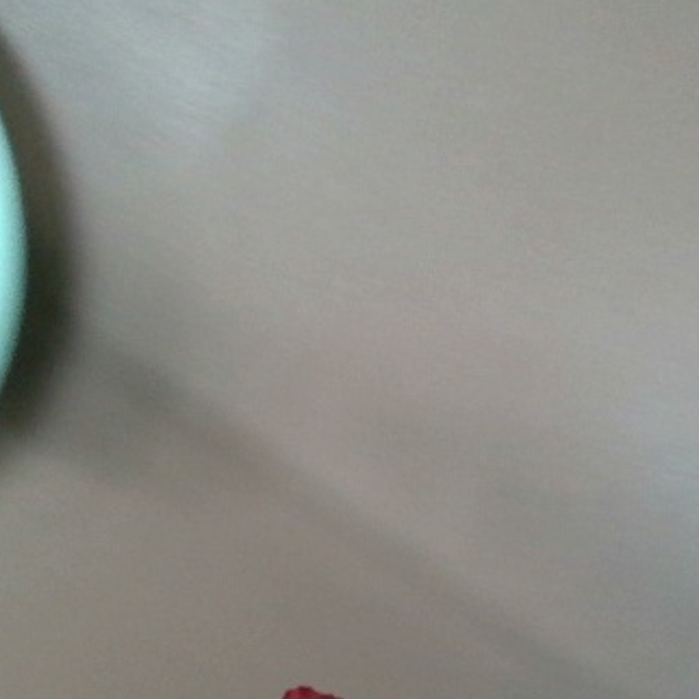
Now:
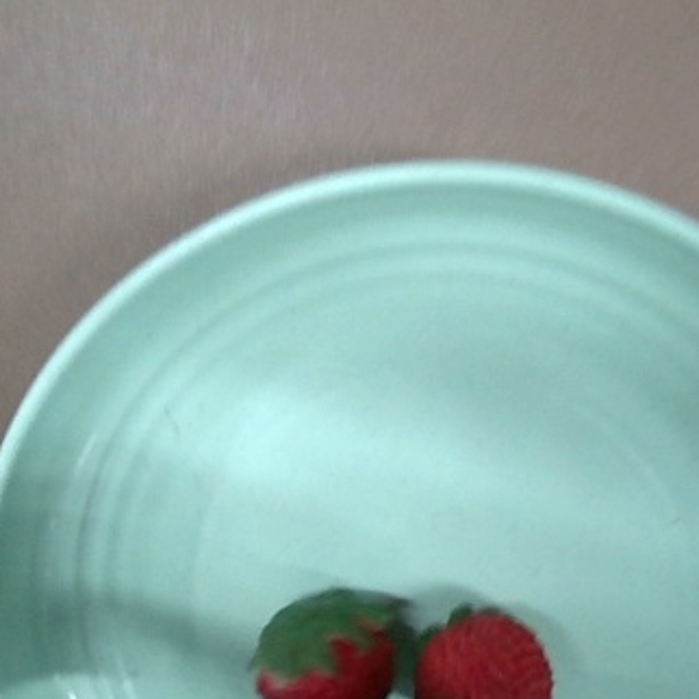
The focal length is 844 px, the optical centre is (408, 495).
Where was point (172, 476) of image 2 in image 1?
out of view
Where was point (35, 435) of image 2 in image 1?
out of view
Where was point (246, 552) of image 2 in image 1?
out of view
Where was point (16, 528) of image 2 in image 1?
out of view
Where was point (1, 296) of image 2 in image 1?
out of view
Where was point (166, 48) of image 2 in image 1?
out of view
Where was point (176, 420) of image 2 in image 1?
out of view
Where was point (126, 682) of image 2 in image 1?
out of view
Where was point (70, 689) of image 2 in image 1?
out of view
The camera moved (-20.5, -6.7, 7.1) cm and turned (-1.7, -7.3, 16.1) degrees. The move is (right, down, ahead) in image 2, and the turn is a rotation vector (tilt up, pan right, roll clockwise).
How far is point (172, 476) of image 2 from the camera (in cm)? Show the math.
In image 1: out of view, so can't triangulate
Depth ≈ 18.5 cm
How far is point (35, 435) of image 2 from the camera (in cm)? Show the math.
In image 1: out of view, so can't triangulate
Depth ≈ 16.7 cm
